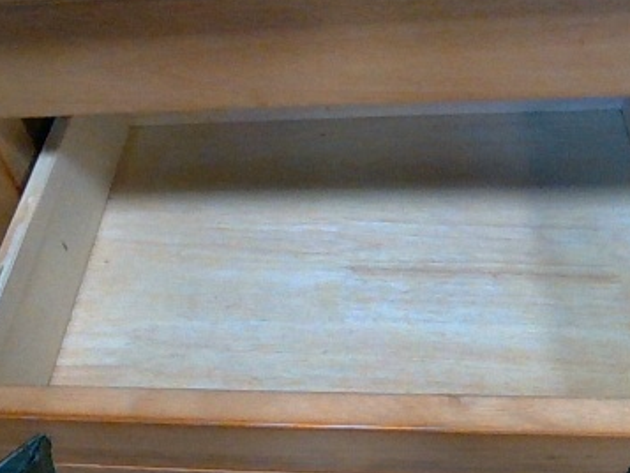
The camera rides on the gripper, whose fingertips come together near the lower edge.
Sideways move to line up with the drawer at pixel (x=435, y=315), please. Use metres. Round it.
It's 0.08 metres to the right.
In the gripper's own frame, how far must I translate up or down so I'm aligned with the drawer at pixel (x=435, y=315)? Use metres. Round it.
Go 0.13 metres down.
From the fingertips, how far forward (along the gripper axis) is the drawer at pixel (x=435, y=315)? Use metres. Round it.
Around 0.25 metres forward.
